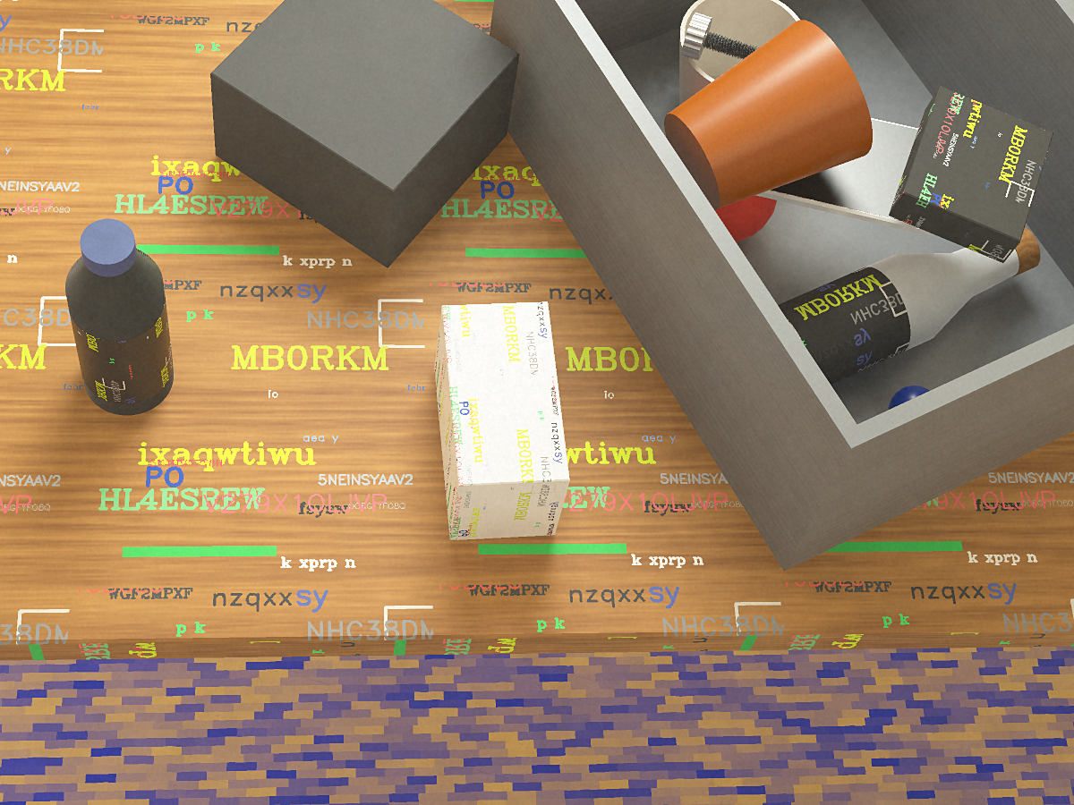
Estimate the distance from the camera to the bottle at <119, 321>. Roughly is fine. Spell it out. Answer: One hundred thirteen centimetres.
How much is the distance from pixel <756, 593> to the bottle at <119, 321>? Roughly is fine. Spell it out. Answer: Forty-one centimetres.
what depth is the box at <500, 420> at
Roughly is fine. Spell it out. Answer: One hundred sixteen centimetres.
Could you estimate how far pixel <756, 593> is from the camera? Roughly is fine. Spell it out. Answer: One hundred twenty-one centimetres.
